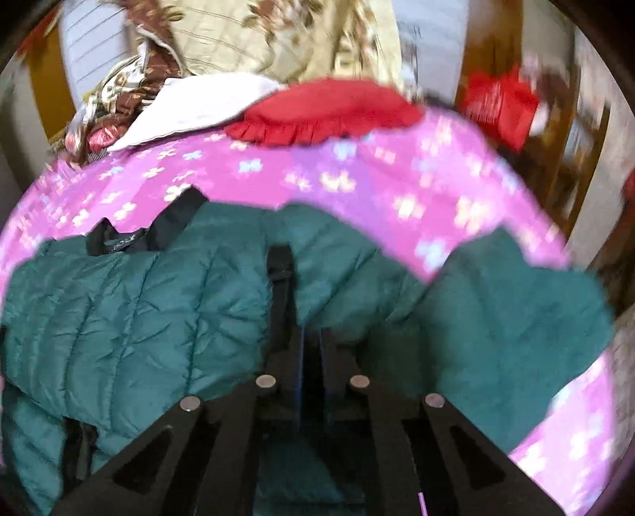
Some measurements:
### Which one is farther, camera-wise: point x=343, y=155 or the jacket located at x=131, y=318? Format: JSON
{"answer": "point x=343, y=155"}

### If I'm looking through this camera, how far away is point x=243, y=362, in inches? Format: JSON
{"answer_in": 5.2}

### Work out how far point x=254, y=294 is from the camera's viewpoint. In inches, please. Format: JSON
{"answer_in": 6.3}

### Is point x=247, y=118 more distant from the camera than 23 in? Format: JSON
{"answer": false}

### camera-to-point x=368, y=74 minus camera-to-point x=455, y=439, in inches? Format: JSON
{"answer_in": 17.4}

### Estimate the distance from the camera to point x=347, y=215. In inches, please. Format: JSON
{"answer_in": 10.0}

### how far point x=254, y=294 from the jacket located at x=131, y=318
In inches, please. Format: JSON
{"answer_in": 3.6}

### need distance point x=243, y=362 to point x=247, y=118
In inches, please. Format: JSON
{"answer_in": 17.0}

